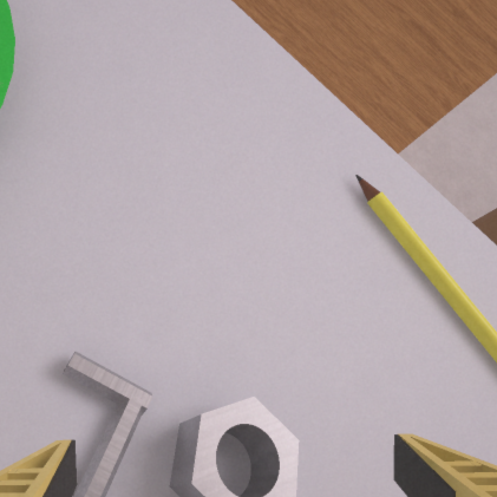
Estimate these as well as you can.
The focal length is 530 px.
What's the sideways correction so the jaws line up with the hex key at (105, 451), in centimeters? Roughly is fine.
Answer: 3cm to the left
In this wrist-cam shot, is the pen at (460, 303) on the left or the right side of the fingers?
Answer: Right
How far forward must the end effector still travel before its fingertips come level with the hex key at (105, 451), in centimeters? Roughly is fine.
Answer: Approximately 3cm
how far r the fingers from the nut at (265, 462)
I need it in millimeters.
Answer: Approximately 47mm
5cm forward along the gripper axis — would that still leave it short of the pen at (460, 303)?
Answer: Yes
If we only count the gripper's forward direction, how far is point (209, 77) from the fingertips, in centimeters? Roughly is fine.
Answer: Approximately 13cm
